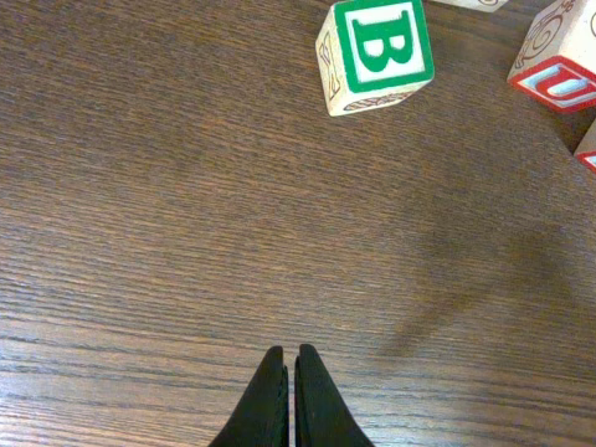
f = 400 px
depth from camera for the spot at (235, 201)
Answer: ~155 millimeters
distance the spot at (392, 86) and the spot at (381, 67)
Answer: ~7 millimeters
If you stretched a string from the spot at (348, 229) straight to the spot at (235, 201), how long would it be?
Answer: ~46 millimeters
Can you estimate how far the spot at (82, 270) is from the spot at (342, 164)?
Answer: ~106 millimeters
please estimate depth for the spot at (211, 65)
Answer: ~153 millimeters
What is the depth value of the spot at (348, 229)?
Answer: ~161 millimeters
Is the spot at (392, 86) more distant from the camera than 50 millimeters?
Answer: yes
